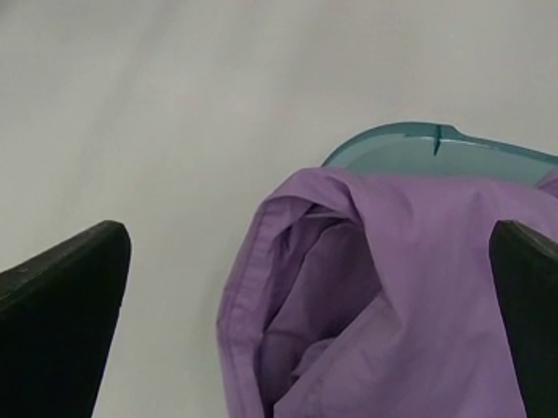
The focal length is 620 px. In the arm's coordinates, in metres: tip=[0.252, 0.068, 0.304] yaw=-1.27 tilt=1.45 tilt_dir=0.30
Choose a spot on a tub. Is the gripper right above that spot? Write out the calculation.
Tub: at (450, 150)
Going straight down, the gripper lands at: (292, 392)
Gap right in the picture ≈ 0.106 m
Gap up in the picture ≈ 0.168 m
Picture right, in the arm's axes = (cos(yaw), sin(yaw)) = (cos(-1.27), sin(-1.27)) = (0.296, -0.955)
Picture up, in the arm's axes = (-sin(yaw), cos(yaw)) = (0.955, 0.296)
Move = gap right × picture right + gap up × picture up = 0.106 × (0.296, -0.955) + 0.168 × (0.955, 0.296) = (0.192, -0.052) m
Target = tip + move = (0.252, 0.068) + (0.192, -0.052) = (0.444, 0.016) m
Length of the move = √(0.192² + (-0.052)²) = 0.199 m
Lined up (within 0.02 m)? 0.199 ≥ 0.02, so no
